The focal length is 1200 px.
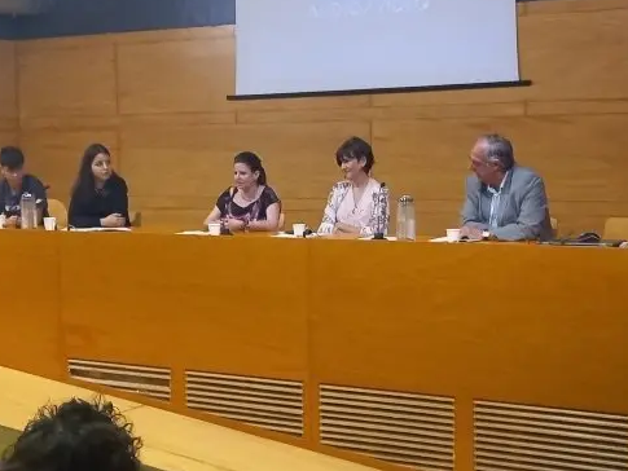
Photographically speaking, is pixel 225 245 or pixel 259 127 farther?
pixel 259 127

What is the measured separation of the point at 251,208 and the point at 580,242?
1851 millimetres

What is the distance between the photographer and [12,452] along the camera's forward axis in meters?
1.98

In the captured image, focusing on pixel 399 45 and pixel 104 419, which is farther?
pixel 399 45

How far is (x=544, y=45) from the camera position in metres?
7.45

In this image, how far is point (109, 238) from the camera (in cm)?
593

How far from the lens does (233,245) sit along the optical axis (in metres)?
5.61

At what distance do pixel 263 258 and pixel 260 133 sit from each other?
10.2 feet

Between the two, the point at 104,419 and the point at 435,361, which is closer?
the point at 104,419

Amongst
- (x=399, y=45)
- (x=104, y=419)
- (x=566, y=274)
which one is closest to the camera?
(x=104, y=419)

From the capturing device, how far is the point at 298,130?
330 inches

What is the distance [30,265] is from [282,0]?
3.10 meters

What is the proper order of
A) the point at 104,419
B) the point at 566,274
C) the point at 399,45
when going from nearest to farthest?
the point at 104,419 < the point at 566,274 < the point at 399,45

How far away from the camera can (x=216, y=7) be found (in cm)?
870

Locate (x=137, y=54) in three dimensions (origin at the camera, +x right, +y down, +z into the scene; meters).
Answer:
(-1.34, -1.38, 9.05)

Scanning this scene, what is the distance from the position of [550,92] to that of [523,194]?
2.22 m

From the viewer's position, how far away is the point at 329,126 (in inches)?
324

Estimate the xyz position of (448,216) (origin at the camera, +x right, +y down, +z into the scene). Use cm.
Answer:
(86, -12, 781)

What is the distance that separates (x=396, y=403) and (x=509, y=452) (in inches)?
21.0

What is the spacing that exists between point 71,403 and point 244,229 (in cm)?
395

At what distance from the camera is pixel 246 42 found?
8.54 metres

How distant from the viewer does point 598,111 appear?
730 cm

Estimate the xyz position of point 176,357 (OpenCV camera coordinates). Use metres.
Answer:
(-0.67, 0.60, 5.82)
